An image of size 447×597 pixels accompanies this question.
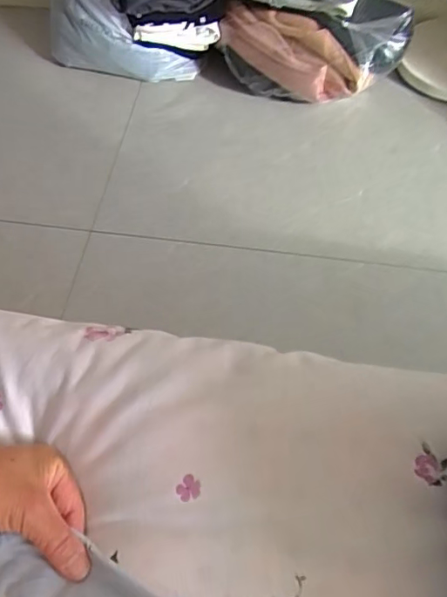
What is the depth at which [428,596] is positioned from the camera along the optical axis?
334mm

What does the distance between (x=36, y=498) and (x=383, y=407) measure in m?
0.252

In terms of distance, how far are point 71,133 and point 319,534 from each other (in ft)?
3.981

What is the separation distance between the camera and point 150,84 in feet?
4.371

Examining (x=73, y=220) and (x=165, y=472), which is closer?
(x=165, y=472)

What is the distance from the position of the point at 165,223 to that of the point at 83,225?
17.8 cm

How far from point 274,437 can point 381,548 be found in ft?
0.309

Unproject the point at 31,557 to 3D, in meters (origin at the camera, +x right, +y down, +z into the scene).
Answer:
(-0.133, 0.179, 0.357)

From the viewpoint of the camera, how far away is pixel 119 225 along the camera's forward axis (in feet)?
3.531

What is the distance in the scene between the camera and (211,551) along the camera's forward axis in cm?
34.8

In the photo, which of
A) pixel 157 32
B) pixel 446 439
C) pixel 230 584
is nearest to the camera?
pixel 230 584

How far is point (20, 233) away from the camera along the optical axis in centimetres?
111.6

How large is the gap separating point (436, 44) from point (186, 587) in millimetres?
1383

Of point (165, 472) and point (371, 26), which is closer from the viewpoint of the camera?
point (165, 472)

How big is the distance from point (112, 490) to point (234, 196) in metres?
0.803

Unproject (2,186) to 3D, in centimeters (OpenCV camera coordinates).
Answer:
(-48.5, -24.4, 109.2)

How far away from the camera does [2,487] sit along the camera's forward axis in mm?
343

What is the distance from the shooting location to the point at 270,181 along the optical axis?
3.638 feet

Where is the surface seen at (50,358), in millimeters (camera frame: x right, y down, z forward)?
(-141, 49, 413)

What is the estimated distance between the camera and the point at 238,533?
1.153ft

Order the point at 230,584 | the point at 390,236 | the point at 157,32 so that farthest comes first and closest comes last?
the point at 157,32 > the point at 390,236 > the point at 230,584

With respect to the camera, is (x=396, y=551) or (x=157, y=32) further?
(x=157, y=32)

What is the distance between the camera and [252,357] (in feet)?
1.381
